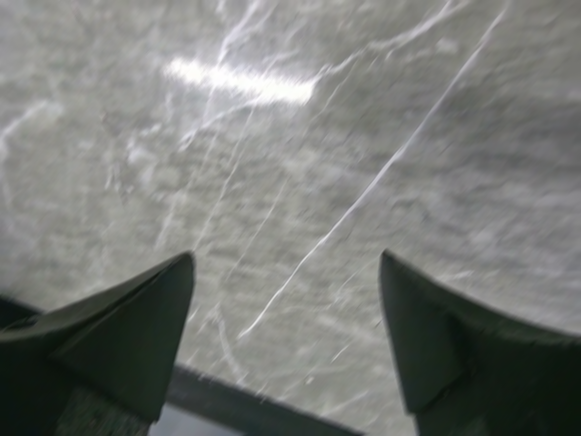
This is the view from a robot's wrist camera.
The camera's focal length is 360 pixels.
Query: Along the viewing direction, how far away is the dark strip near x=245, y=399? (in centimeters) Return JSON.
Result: {"result_cm": 42.3}
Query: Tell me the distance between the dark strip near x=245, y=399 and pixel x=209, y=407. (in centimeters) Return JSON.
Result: {"result_cm": 6.9}
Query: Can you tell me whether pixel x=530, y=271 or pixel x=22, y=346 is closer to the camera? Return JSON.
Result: {"result": "pixel x=22, y=346"}
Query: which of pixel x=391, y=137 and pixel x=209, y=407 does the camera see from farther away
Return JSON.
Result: {"result": "pixel x=209, y=407"}
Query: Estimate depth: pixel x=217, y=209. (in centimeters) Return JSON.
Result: {"result_cm": 25.4}
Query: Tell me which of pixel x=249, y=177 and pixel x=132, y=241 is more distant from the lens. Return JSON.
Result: {"result": "pixel x=132, y=241"}
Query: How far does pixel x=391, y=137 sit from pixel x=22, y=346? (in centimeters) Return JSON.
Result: {"result_cm": 17.0}
